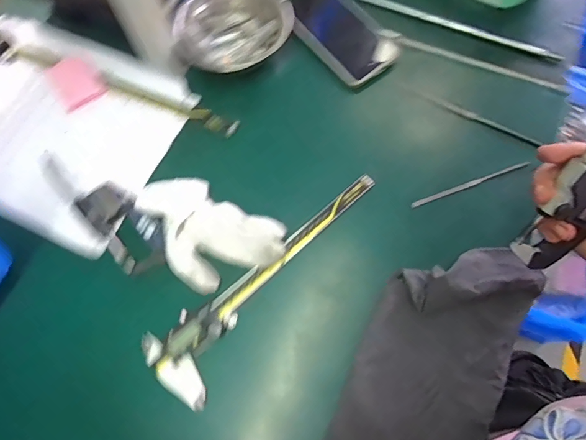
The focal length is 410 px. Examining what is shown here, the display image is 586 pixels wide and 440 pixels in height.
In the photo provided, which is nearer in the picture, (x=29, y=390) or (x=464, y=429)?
(x=464, y=429)

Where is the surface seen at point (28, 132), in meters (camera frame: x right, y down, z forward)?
(-0.301, -0.099, 0.472)

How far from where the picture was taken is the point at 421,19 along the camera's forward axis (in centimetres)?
52.3

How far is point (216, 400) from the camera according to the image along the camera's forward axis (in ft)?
1.560

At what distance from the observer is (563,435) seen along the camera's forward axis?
0.899 feet

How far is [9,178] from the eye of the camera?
449 mm

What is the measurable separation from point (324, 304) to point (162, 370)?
23.7cm

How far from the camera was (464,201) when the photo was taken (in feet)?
1.474

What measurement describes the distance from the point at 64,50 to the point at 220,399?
1.511 ft

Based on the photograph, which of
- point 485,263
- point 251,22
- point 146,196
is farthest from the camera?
point 251,22

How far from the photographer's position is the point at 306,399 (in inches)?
20.10

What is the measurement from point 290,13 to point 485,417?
1.514 feet

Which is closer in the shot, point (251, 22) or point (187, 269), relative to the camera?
point (187, 269)

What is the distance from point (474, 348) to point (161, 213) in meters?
0.331

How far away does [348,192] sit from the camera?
1.455ft

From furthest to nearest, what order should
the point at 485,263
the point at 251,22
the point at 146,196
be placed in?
the point at 251,22 → the point at 146,196 → the point at 485,263

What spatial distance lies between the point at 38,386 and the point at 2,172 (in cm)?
22.9

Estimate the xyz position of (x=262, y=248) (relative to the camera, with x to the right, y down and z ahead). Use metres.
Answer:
(-0.029, 0.028, 0.405)

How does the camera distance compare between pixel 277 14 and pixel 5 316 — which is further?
pixel 277 14

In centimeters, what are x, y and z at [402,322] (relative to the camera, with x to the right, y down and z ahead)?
(10.1, 9.5, 38.2)

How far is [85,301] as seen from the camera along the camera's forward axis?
453 millimetres

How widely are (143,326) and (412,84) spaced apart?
0.415 m

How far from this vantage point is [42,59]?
0.506m
